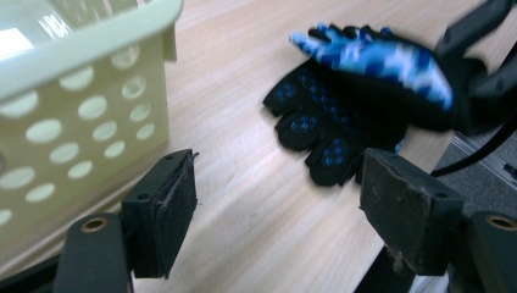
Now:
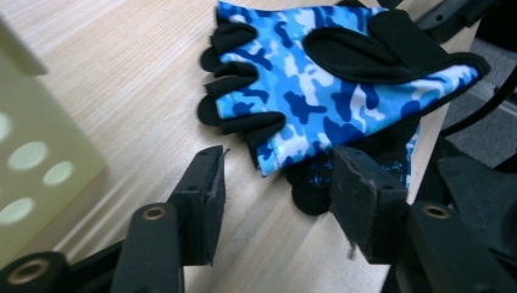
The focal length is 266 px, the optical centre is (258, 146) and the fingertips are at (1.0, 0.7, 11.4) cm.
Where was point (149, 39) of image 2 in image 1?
[214, 54]
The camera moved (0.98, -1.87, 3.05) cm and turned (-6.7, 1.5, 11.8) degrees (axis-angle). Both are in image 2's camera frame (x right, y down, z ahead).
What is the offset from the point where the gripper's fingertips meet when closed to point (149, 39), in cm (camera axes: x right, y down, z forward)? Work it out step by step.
In image 1: (214, 54)
Lens distortion: small
Corrected for the turn = (214, 54) rotated by (6.7, -1.5, -11.8) degrees = (182, 30)
Disparity in x = 182 - 149 = 33 px
Pixels from centre = 182 - 258 = -76 px
Depth = (focal length * move right - pixels from centre * move ahead) / disparity = (266 * 0.98 - (-76) * 3.05) / 33 = (260.68 - (-231.8)) / 33 = 492.48 / 33 = 14.9 cm
Right of the camera = (x - centre x) * depth / focal length = (149 - 258) * 14.9 / 266 = -6.1 cm
Down from the camera = (y - centre y) * depth / focal length = (39 - 146) * 14.9 / 266 = -6.0 cm
From the fingertips = (right, down, depth) - fingertips = (-6.1, -6.0, 14.9) - (1.0, 0.7, 11.4) = (-7.1, -6.7, 3.5) cm
Is that point where the fingertips would close? no
